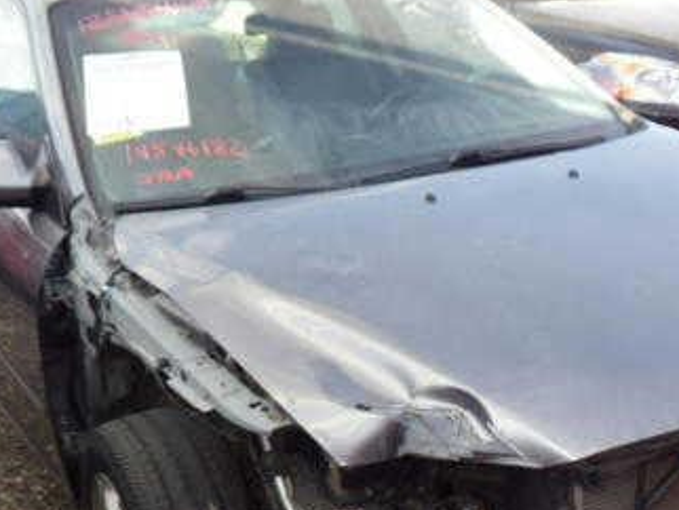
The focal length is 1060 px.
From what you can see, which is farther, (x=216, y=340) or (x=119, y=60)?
(x=119, y=60)

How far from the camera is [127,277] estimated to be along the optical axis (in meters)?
2.41

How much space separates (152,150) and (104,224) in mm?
260

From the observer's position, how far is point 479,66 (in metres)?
3.17

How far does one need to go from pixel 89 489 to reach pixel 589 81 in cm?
190

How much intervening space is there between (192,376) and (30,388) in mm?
1072

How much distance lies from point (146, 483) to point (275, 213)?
2.30 feet

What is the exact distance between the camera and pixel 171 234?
2.42 meters

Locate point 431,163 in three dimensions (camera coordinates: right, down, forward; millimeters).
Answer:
(236, -233, 2725)

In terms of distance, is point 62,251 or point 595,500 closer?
point 595,500

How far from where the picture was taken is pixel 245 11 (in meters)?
3.04

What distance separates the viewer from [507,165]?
2.72m

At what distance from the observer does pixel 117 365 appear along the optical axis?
2.59 meters

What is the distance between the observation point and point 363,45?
3.13 m

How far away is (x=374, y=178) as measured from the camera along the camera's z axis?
2.65 m

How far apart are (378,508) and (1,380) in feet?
5.94

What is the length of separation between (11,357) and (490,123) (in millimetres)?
1506

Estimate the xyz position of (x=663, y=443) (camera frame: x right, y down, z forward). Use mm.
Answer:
(551, 320, 1737)

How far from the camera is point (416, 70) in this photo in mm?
3113

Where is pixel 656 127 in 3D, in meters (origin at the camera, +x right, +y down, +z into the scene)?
(0.94, -0.38, 3.08)

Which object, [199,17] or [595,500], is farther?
[199,17]
